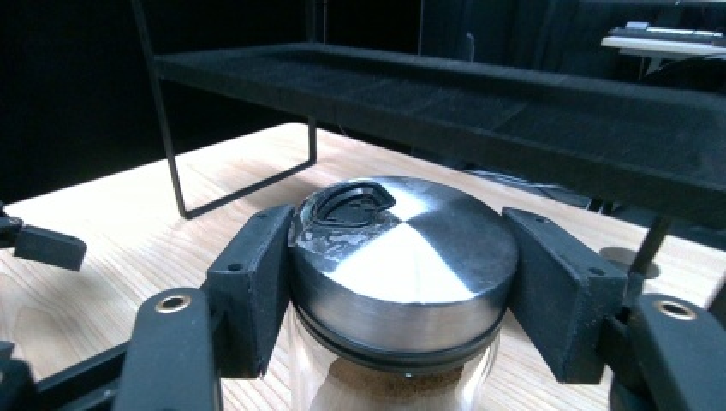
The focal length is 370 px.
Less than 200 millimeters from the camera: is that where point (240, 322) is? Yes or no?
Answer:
yes
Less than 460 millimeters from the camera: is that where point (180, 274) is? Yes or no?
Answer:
yes
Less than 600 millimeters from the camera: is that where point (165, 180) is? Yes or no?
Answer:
yes
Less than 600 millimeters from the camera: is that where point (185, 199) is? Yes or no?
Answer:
yes
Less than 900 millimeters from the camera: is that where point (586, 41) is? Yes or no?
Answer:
no
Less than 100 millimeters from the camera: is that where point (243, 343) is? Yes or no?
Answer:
yes
